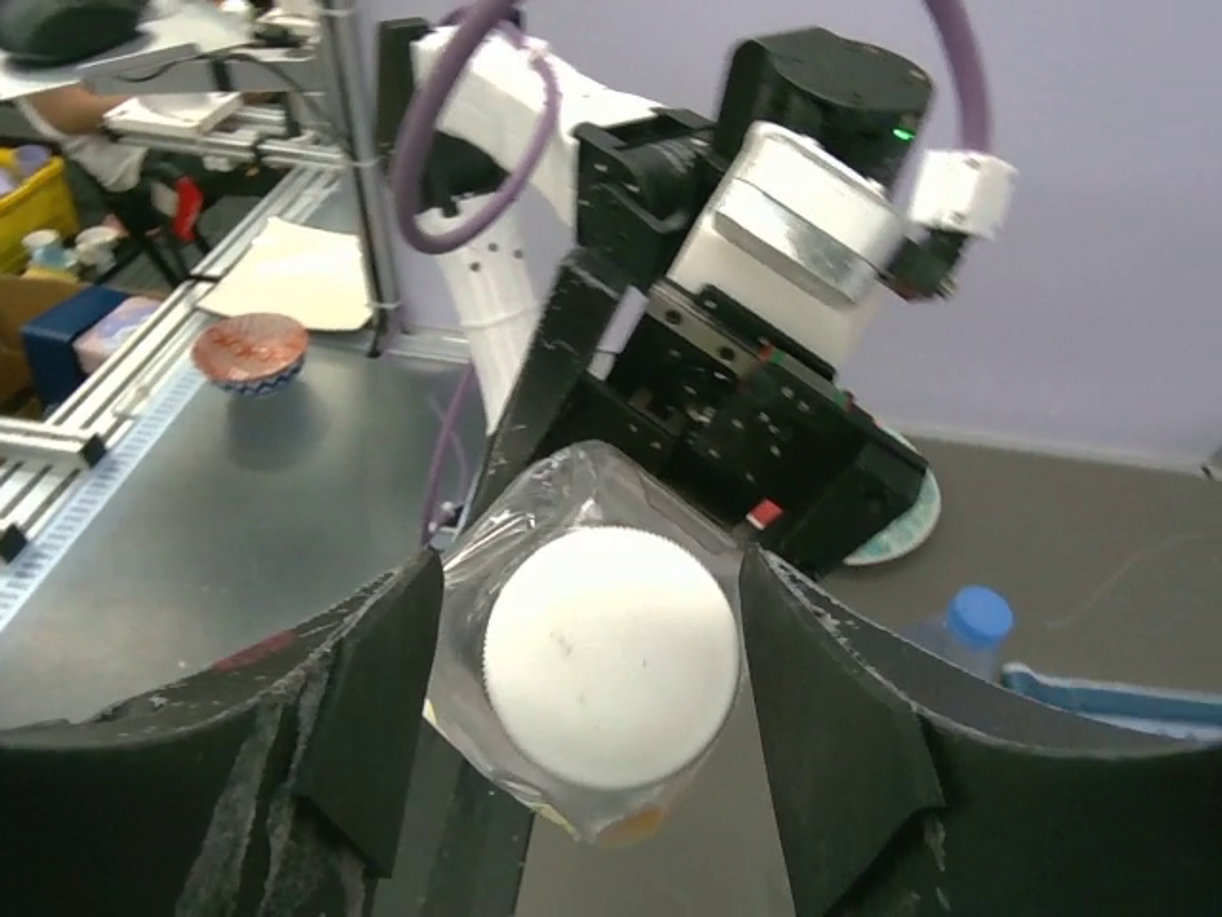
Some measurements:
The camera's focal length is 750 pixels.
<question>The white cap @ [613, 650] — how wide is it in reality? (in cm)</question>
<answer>4.0</answer>
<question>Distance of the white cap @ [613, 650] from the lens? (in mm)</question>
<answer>115</answer>
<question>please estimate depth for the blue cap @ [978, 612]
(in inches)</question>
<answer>16.6</answer>
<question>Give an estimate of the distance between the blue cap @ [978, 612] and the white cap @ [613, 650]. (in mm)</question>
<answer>375</answer>
